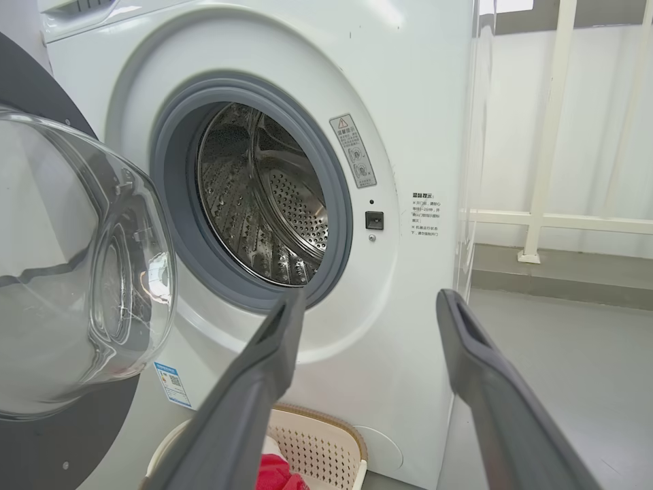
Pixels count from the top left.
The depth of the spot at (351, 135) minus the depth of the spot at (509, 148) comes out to -784 mm.
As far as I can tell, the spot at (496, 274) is 1097 mm from the camera.
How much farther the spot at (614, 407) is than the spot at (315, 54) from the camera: 252 mm.
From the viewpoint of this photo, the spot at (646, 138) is 985 mm away.
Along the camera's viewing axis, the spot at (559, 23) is 923 mm out.
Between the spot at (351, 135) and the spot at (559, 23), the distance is 987 mm.
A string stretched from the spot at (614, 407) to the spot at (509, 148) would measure 881 mm.
